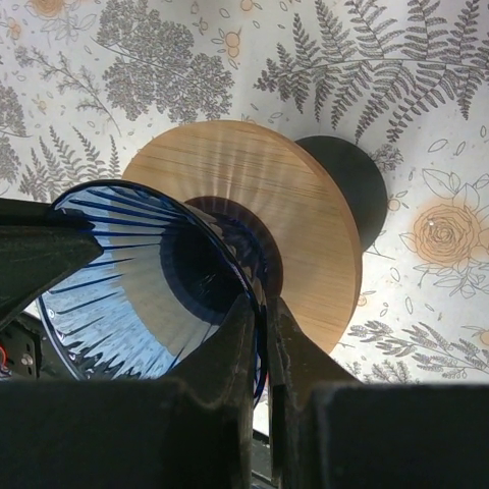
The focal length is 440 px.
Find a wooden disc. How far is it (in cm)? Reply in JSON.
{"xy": [229, 160], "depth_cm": 17.2}
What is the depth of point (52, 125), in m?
0.401
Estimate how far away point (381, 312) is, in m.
0.322
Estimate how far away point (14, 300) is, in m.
0.151
